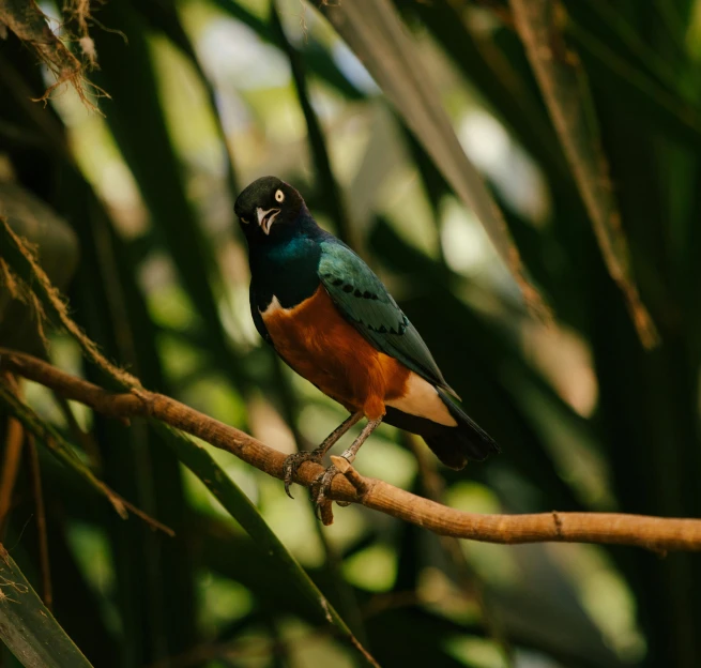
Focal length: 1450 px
(1) From the camera's viewpoint, is the spot at column 103, row 261 closer in than the brown stem at column 40, row 521? Write 1 for yes and 0 for no.
Solution: 0
(2) Which of the bird at column 344, row 334 and the spot at column 118, row 284 is at the front, depth-wise?
Solution: The bird at column 344, row 334.
(3) For this image, determine the depth of the spot at column 361, row 3. (Unit: centimetres)
Solution: 62.5 cm.
(4) Work out how far the spot at column 383, row 23 is from the camera's viewpoint. (Unit: centimetres)
Solution: 62.5 cm.
(5) In the actual world, the bird at column 344, row 334 is how far from the brown stem at column 40, row 521? (Unit: centimetres)
Solution: 18.2 cm.
